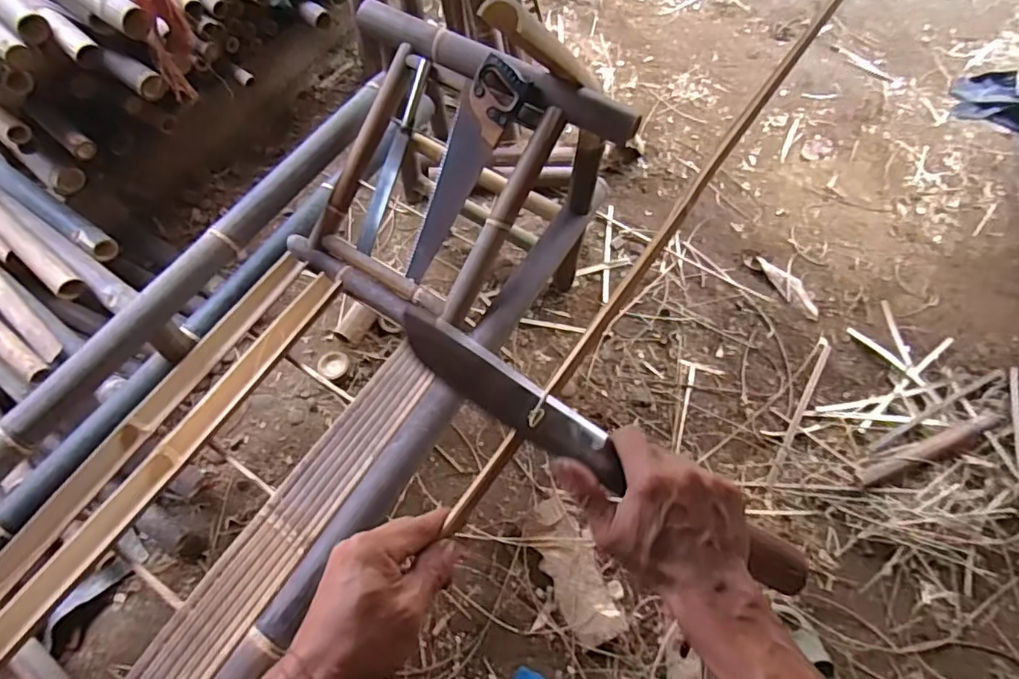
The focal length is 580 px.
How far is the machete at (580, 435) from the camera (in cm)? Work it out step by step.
Opposite edges: (402, 327), (803, 585)
Real span ≈ 34.1 cm
Span in pixels = √((803 - 402)² + (585 - 327)²) = 477 px
Depth = focal length · real span / span in pixels = 580 · 34.1 / 477 = 41.5 cm
